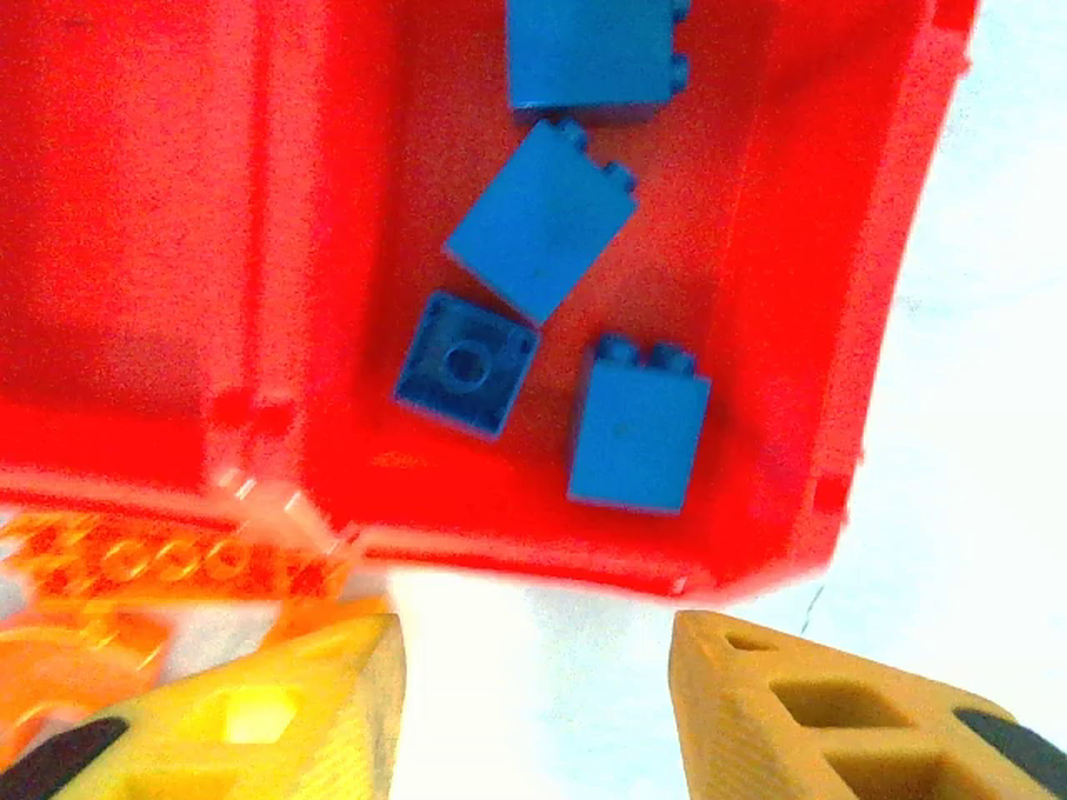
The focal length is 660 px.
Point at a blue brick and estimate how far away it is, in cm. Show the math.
Location: (642, 412)
Opposite edges: (628, 509), (652, 349)
Size in the image = sqrt((652 - 628)^2 + (509 - 349)^2) = 162 px
Real size ≈ 4.5 cm
Depth = focal length * real size / size in the image = 660 * 4.5 / 162 = 18.3 cm
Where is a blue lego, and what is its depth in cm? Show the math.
Location: (554, 209)
Opposite edges: (489, 288), (591, 160)
Size in the image = sqrt((591 - 489)^2 + (288 - 160)^2) = 164 px
Real size ≈ 3.9 cm
Depth = focal length * real size / size in the image = 660 * 3.9 / 164 = 15.7 cm
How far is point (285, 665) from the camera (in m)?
0.074
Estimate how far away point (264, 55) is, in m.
0.111
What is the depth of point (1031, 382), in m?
0.205
